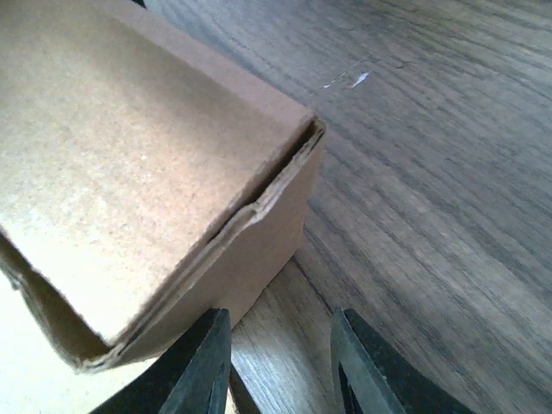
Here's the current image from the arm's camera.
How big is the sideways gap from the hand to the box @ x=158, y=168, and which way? 21 mm left
